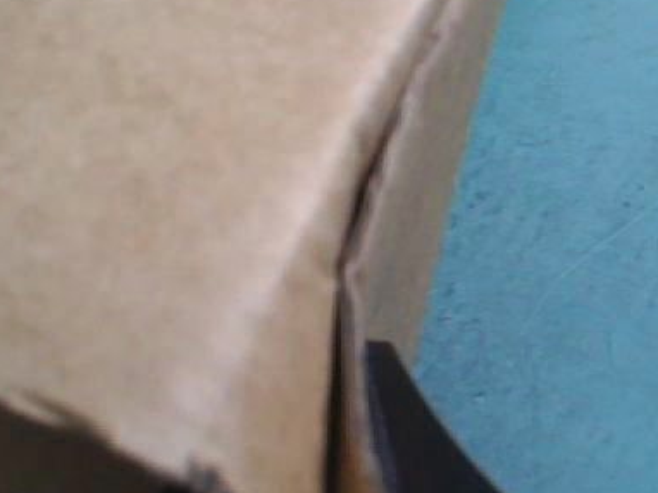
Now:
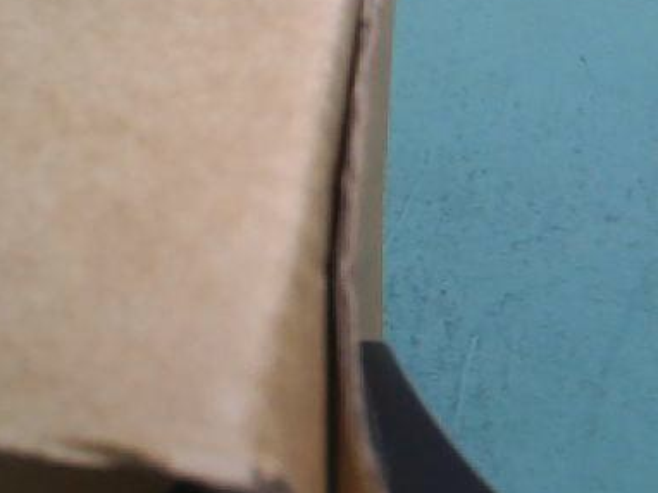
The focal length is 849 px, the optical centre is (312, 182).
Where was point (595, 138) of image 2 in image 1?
out of view
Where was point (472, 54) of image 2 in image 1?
out of view
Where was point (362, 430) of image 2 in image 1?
on the gripper
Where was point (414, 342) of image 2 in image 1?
[651, 303]
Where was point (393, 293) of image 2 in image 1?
[641, 255]
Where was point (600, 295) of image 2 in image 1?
out of view
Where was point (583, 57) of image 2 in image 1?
out of view
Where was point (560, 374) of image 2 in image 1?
out of view
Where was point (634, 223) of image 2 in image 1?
out of view
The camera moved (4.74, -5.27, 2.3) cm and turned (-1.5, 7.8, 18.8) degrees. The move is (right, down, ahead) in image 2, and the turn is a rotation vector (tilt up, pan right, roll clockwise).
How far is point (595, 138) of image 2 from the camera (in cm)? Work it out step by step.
Match in image 1: out of view, so can't triangulate
Estimated depth ≈ 32.1 cm
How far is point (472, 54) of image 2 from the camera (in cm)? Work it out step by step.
Match in image 1: out of view, so can't triangulate
Estimated depth ≈ 34.0 cm
